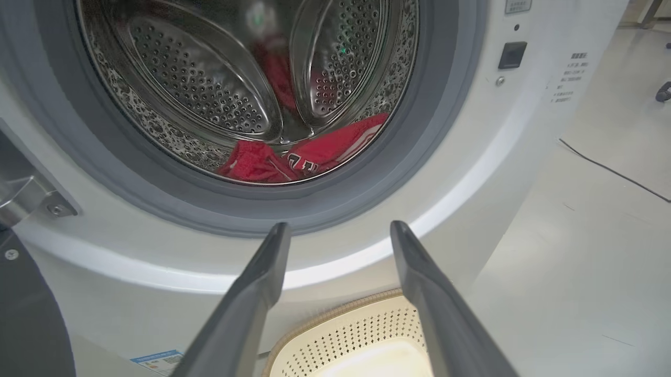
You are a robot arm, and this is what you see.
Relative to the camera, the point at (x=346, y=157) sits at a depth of 303 millimetres.
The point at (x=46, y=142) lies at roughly 160 millimetres from the camera.
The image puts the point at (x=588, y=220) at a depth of 637 millimetres.
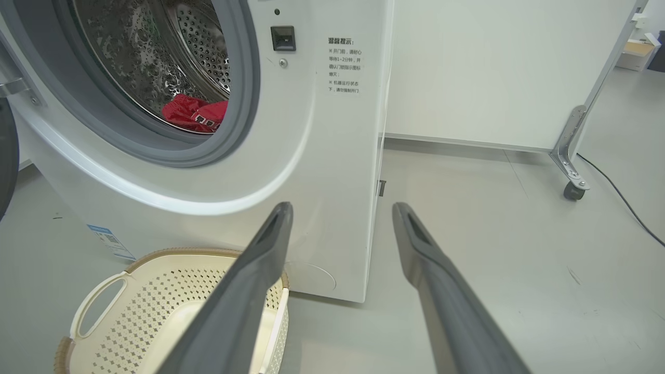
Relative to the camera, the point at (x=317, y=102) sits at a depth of 237 millimetres.
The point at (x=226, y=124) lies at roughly 288 millimetres from the camera.
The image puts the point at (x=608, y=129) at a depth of 1026 millimetres.
